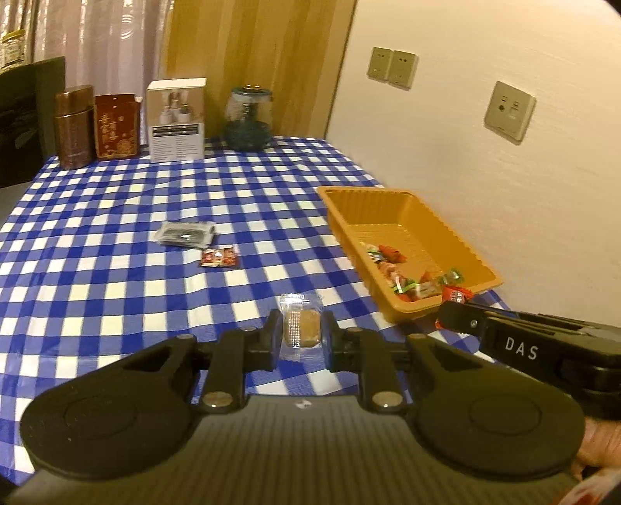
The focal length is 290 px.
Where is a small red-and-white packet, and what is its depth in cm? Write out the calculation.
Pixel: (219, 256)
Endpoints: (201, 256), (238, 256)
Span in pixels = 238 - 201 = 37 px
Real span ≈ 5.2 cm
Distance from the camera = focal length · real span / span in pixels = 290 · 5.2 / 37 = 40.8 cm
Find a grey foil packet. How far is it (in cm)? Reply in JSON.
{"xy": [186, 234], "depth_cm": 39.7}
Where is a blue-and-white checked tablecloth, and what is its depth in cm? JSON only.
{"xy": [115, 240], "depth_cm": 38.2}
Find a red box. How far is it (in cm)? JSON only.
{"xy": [115, 126], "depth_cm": 53.6}
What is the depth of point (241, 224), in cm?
46.9
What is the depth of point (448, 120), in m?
0.484
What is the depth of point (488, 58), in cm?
36.1
